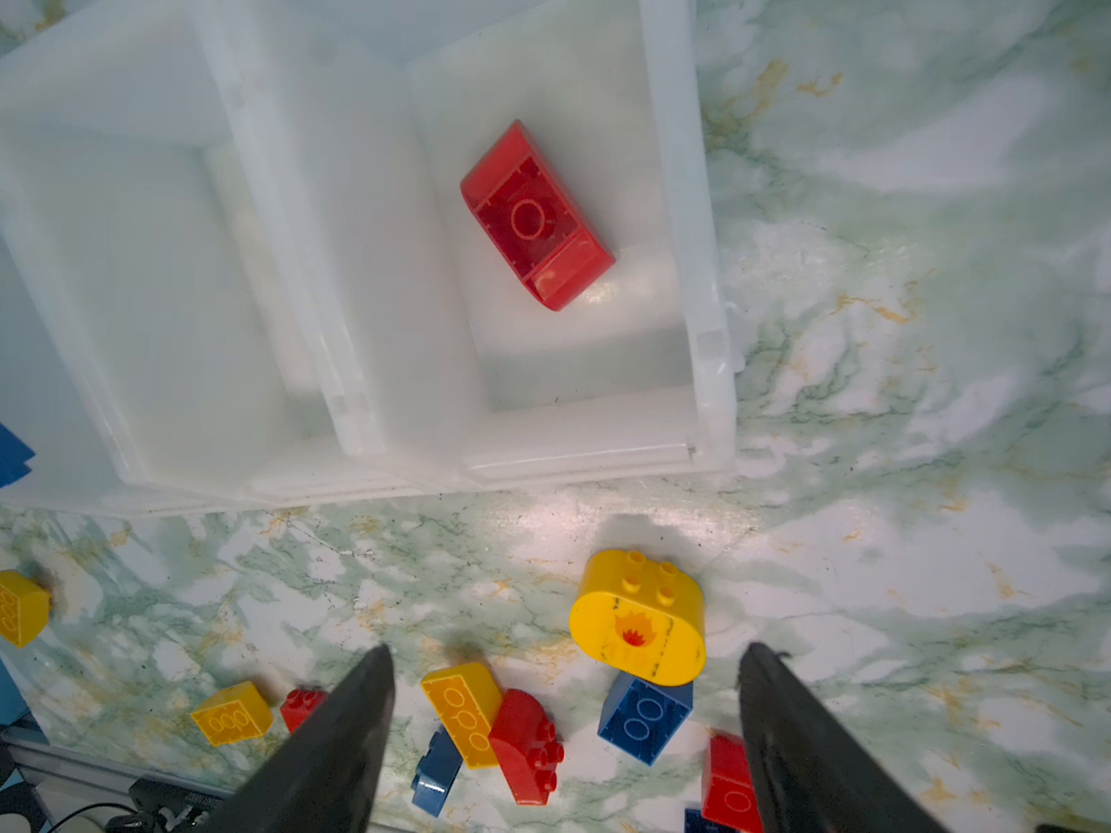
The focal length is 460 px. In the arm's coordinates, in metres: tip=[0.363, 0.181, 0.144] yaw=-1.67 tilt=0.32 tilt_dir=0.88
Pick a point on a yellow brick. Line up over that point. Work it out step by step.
Yellow brick: pixel (233, 716)
Spot straight below the gripper: (623, 471)
Error right in the image: about -0.287 m
Error up in the image: about -0.229 m
Image right, in the arm's axes = (cos(yaw), sin(yaw)) = (cos(-1.67), sin(-1.67)) = (-0.099, -0.995)
Image up, in the arm's axes = (-sin(yaw), cos(yaw)) = (0.995, -0.099)
Move = error right * image right + error up * image up = -0.287 * (-0.099, -0.995) + (-0.229) * (0.995, -0.099) = (-0.199, 0.308) m
Goal = tip + move = (0.363, 0.181) + (-0.199, 0.308) = (0.164, 0.489) m
Distance to move = sqrt((-0.199)^2 + 0.308^2) = 0.367 m
Lined up before the move (within 0.02 m)? 0.367 >= 0.02, so no
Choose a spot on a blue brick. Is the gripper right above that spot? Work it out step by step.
Blue brick: pixel (646, 709)
Spot straight below the gripper: (623, 471)
Error right in the image: about 0.012 m
Error up in the image: about -0.133 m
Image right, in the arm's axes = (cos(yaw), sin(yaw)) = (cos(-1.67), sin(-1.67)) = (-0.099, -0.995)
Image up, in the arm's axes = (-sin(yaw), cos(yaw)) = (0.995, -0.099)
Move = error right * image right + error up * image up = 0.012 * (-0.099, -0.995) + (-0.133) * (0.995, -0.099) = (-0.134, 0.001) m
Goal = tip + move = (0.363, 0.181) + (-0.134, 0.001) = (0.229, 0.182) m
Distance to move = sqrt((-0.134)^2 + 0.001^2) = 0.134 m
Lined up (within 0.02 m)? 0.134 >= 0.02, so no
